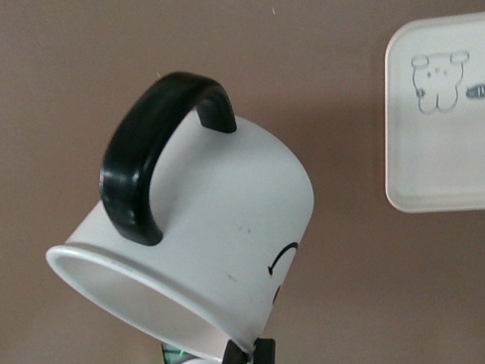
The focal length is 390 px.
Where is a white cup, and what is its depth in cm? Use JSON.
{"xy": [183, 250], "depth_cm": 12.2}
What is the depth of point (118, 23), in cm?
43.2
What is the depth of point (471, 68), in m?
0.41
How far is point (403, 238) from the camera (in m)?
0.51
